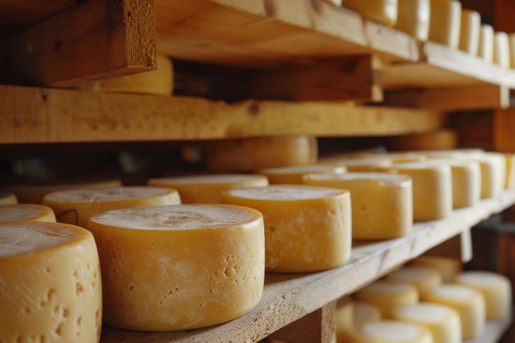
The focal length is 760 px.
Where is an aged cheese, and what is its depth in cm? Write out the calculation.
Pixel: (178, 265)
Edge pixels: (101, 271), (263, 258)
Apparent size = √((263 - 101)² + (271 - 258)²) = 163 px
Physical size ≈ 20.5 cm
Depth = focal length × physical size / apparent size = 760 × 20.5 / 163 = 95.6 cm
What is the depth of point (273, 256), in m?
1.201
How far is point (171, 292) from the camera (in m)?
0.951
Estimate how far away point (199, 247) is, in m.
0.952
